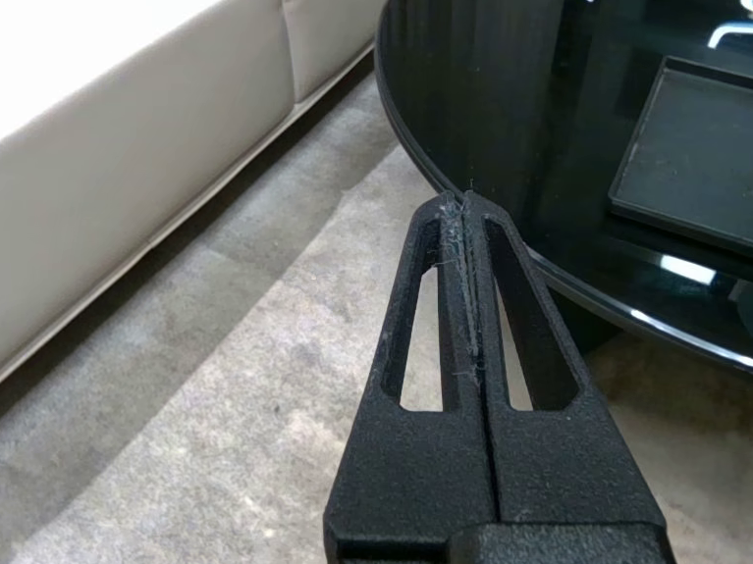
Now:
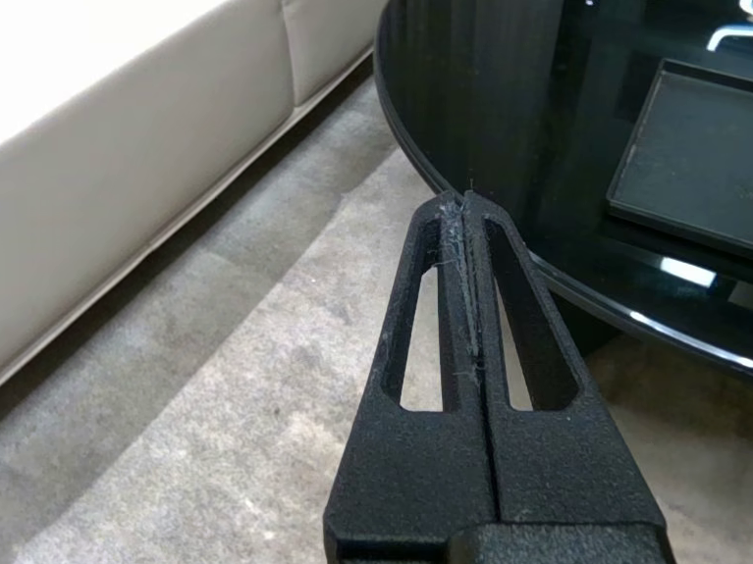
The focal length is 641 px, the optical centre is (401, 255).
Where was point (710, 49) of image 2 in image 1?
[711, 46]
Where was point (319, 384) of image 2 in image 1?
[319, 381]
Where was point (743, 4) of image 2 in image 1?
[744, 1]
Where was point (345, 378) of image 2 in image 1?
[345, 376]
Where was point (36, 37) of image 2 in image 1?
[35, 33]
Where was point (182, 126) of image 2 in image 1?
[181, 122]
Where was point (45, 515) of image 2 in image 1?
[44, 513]
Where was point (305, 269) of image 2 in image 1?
[305, 266]
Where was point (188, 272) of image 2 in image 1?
[188, 269]
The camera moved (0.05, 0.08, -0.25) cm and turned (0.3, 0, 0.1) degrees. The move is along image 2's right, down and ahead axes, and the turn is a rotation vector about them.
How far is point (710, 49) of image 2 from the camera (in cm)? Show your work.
In image 1: (711, 46)
Lens distortion: small
Without the rotation = (711, 46) rotated by (-0.3, 0, -0.1) degrees = (710, 49)
Shift in x = 710 − 710 = 0 px, too small to triangulate
Depth ≈ 71.8 cm
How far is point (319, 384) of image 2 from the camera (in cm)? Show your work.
In image 1: (319, 381)
Lens distortion: small
Without the rotation = (319, 381) rotated by (-0.3, 0, -0.1) degrees = (319, 385)
Shift in y = 385 − 384 = 1 px, too small to triangulate
Depth ≈ 93.3 cm
